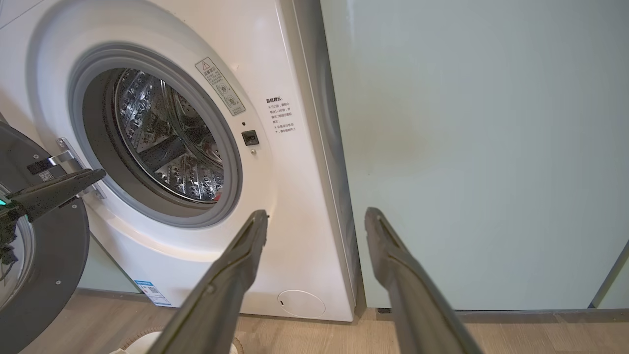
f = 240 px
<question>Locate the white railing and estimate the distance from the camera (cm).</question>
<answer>There isn't a white railing in this view.</answer>
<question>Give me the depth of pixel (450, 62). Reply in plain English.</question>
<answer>The camera is 26.3 centimeters from pixel (450, 62).</answer>
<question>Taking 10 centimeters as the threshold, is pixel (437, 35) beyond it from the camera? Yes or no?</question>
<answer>yes</answer>
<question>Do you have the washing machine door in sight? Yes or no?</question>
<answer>yes</answer>
